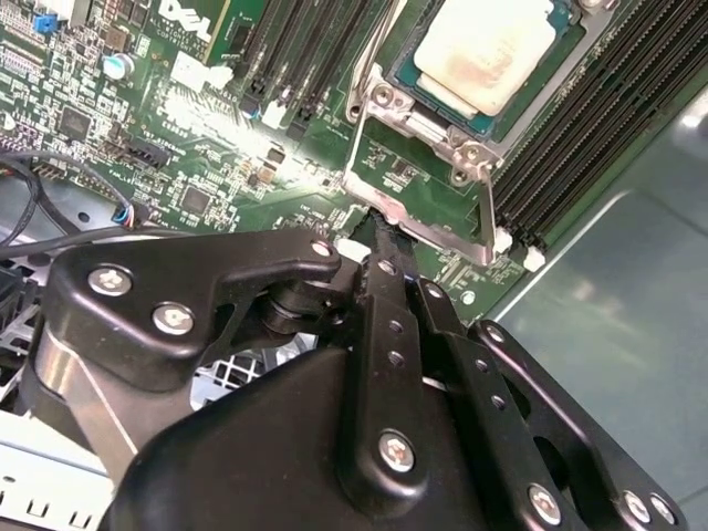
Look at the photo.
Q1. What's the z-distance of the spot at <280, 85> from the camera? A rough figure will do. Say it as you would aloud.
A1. One hundred seventy-four millimetres.

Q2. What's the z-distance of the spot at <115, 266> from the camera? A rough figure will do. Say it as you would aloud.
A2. Seventy-two millimetres.

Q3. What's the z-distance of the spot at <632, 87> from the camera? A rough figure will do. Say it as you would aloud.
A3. One hundred eighty millimetres.

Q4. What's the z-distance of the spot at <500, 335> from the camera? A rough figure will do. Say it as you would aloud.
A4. One hundred twenty millimetres.

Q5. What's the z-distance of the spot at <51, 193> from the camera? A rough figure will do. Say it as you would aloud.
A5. Two hundred sixteen millimetres.

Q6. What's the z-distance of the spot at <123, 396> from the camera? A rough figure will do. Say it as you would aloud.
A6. Sixty-four millimetres.

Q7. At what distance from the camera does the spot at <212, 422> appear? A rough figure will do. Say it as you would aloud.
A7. Sixty millimetres.

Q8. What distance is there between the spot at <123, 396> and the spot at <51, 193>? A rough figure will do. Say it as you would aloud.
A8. One hundred ninety-nine millimetres.

